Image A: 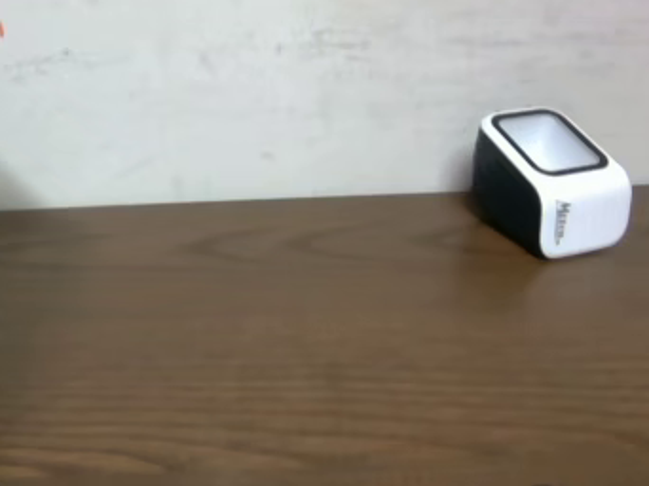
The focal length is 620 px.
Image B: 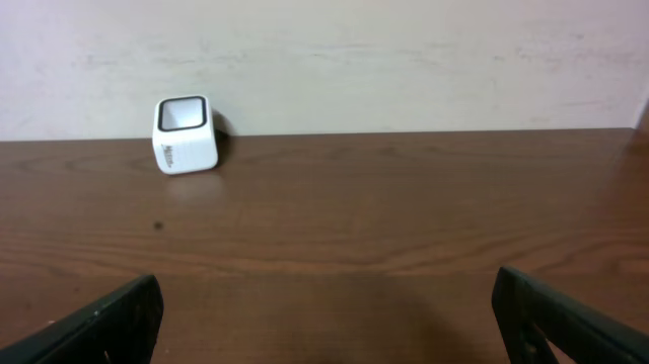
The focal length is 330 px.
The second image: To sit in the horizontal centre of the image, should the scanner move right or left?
Right.
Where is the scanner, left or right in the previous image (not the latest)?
Right.
